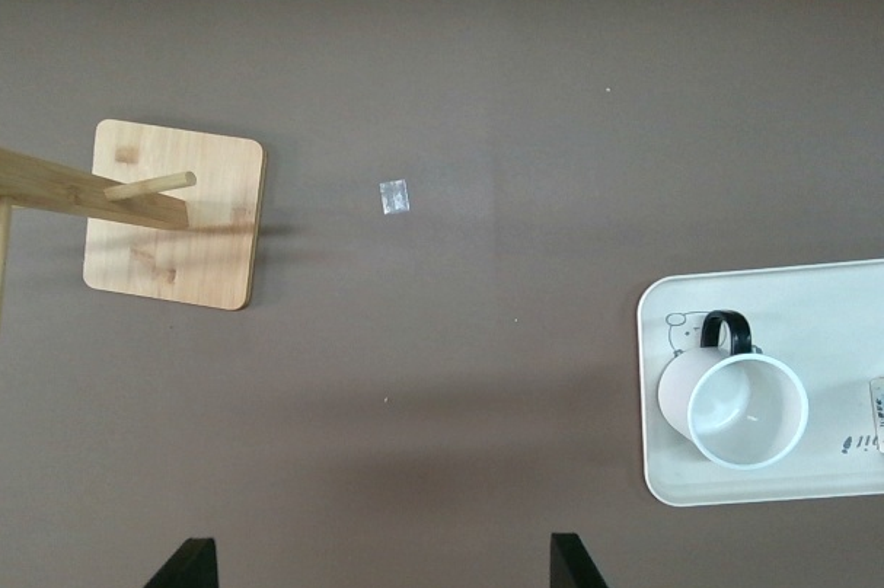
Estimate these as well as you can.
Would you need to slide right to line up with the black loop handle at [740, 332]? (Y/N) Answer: Y
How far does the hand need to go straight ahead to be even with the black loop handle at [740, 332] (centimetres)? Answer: 30.1 cm
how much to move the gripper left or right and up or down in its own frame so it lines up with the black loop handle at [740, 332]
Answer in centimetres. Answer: right: 27.1 cm and up: 3.8 cm
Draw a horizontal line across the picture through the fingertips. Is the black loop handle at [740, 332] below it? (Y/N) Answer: N
